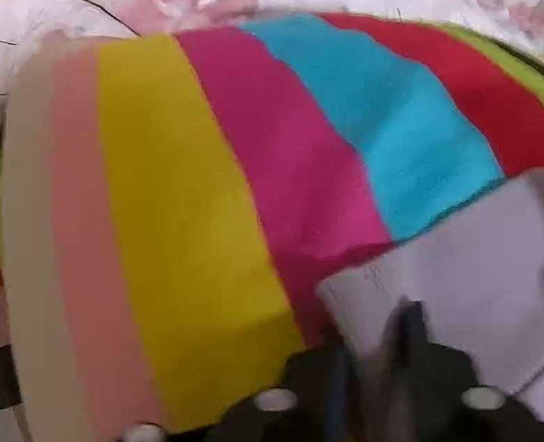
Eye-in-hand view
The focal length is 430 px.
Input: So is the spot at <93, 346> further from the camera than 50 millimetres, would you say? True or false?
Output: true
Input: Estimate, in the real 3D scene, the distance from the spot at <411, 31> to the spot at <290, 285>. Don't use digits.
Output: one hundred seventy-five millimetres
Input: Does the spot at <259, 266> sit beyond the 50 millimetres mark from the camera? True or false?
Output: true
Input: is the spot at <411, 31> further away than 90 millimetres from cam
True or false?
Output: true
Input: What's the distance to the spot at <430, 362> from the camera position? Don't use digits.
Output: eighty-eight millimetres
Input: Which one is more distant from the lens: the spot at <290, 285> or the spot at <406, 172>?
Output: the spot at <406, 172>
